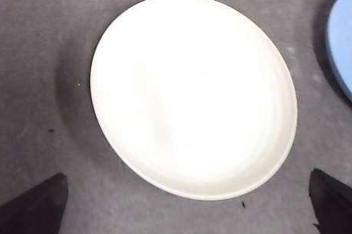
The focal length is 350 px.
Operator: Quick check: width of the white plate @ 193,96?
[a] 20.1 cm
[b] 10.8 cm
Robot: a
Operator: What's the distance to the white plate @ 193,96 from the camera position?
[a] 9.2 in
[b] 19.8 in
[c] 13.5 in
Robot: c
